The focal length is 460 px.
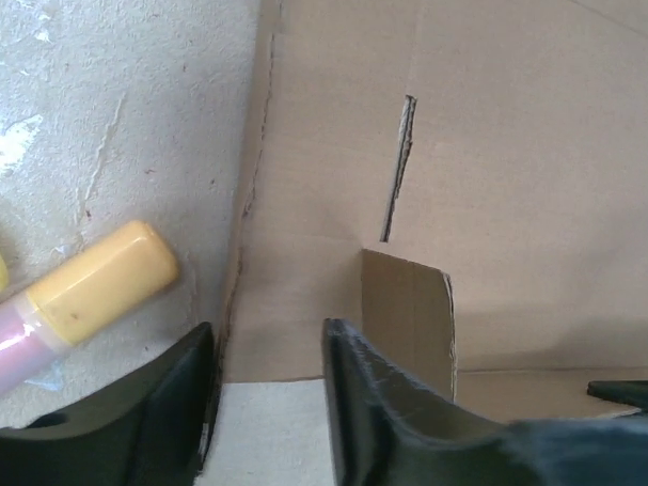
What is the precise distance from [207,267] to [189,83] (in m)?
0.06

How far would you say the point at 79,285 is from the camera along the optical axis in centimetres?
13.4

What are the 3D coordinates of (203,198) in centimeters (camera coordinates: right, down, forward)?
(-4.3, -1.6, 16.1)

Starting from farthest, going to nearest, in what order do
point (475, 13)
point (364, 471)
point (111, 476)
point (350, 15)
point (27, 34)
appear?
point (475, 13), point (350, 15), point (27, 34), point (364, 471), point (111, 476)

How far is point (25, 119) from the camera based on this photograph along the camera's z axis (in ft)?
0.44

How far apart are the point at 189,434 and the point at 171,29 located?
0.12 m

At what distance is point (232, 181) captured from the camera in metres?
0.17

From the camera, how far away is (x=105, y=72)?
14.0 centimetres

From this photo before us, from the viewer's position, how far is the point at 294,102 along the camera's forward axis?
16.9cm

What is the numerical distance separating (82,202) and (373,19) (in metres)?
0.12

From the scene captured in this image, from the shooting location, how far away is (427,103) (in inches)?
7.66

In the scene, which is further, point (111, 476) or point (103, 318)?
point (103, 318)

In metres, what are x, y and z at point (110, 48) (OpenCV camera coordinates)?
(-0.067, -0.060, 0.139)

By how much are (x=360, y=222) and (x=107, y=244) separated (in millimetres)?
98

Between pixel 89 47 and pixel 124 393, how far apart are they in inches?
4.25

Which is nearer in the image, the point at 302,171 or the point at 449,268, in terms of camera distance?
the point at 302,171

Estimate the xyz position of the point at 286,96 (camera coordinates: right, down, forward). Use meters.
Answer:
(-0.014, -0.053, 0.168)

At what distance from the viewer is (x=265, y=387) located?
0.19m

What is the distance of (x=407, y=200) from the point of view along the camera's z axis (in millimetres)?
200

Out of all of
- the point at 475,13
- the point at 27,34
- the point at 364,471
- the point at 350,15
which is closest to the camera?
the point at 364,471

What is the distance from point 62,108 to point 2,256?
0.164 feet

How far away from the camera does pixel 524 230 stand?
23.5 cm

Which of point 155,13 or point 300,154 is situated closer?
point 155,13
